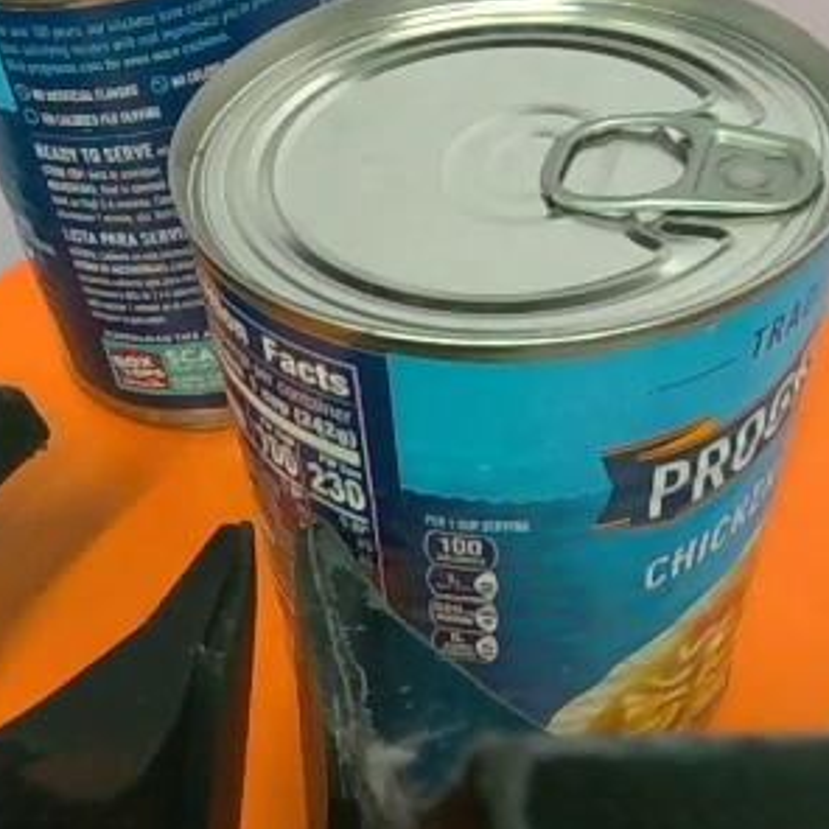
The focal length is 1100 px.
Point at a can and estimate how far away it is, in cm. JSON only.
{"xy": [516, 214], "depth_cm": 12.2}
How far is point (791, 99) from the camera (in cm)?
12.8
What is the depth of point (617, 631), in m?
0.141
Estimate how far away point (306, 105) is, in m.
0.144
